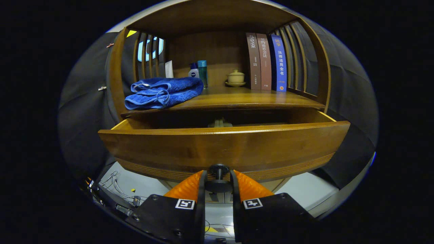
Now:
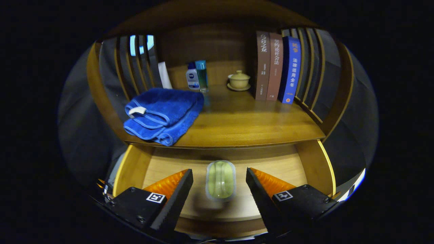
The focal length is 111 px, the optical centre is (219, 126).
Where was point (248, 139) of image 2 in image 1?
[246, 102]
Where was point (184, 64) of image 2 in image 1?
[187, 65]
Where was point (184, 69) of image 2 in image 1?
[187, 70]
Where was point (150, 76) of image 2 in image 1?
[157, 72]
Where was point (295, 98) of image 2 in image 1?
[288, 88]
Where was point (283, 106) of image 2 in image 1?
[278, 92]
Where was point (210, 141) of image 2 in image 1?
[207, 104]
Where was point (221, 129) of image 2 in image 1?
[219, 99]
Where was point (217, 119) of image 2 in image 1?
[216, 96]
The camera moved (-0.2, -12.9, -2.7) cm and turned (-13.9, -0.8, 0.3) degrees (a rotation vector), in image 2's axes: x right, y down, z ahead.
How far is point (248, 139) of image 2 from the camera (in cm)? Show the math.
In image 1: (246, 102)
Lens distortion: too large to triangulate
Estimated depth ~ 20.8 cm
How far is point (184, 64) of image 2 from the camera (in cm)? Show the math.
In image 1: (187, 65)
Lens distortion: too large to triangulate
Estimated depth ~ 38.2 cm
